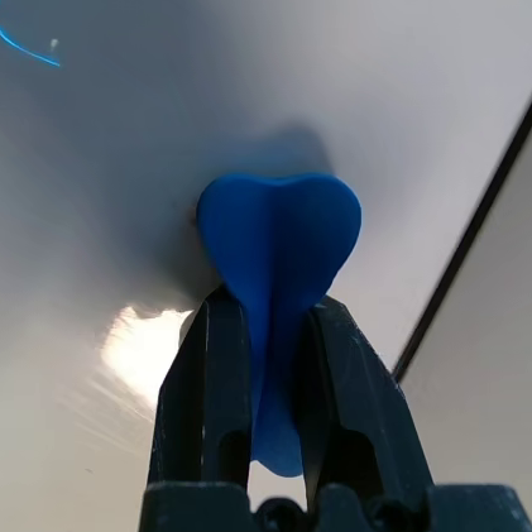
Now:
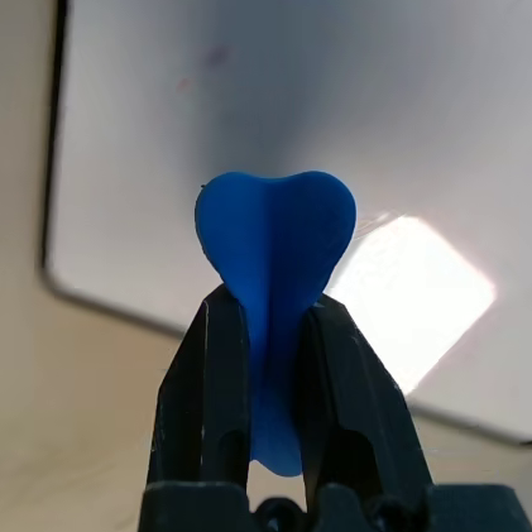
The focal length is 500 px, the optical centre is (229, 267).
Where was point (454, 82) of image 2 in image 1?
[112, 404]
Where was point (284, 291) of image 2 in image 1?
moved
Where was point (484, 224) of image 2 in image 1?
hidden
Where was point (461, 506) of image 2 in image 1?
on the gripper
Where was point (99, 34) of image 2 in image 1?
out of view
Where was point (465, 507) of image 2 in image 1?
on the gripper
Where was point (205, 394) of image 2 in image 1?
on the gripper
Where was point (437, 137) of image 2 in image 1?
[107, 448]
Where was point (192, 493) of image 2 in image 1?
on the gripper
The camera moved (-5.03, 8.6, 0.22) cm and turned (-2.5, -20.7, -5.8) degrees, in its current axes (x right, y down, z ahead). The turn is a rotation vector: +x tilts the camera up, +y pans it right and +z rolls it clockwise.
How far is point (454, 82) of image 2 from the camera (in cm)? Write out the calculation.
Match in image 1: (112, 404)
Lens distortion: small
Without the rotation = (112, 404) rotated by (2.5, 20.7, 5.8) degrees = (283, 375)
Disparity in y = 375 - 82 = 293 px
Pixels from centre = 375 - 267 = 108 px
Depth = (focal length * move down - pixels from centre * move ahead) / disparity = (500 * 8.6 - 108 * 0.22) / 293 = (4300 - 23.76) / 293 = 4276.24 / 293 = 14.6 cm
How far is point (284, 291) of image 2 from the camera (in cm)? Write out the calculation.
Match in image 1: it moved, so can't triangulate
Depth: about 10.6 cm
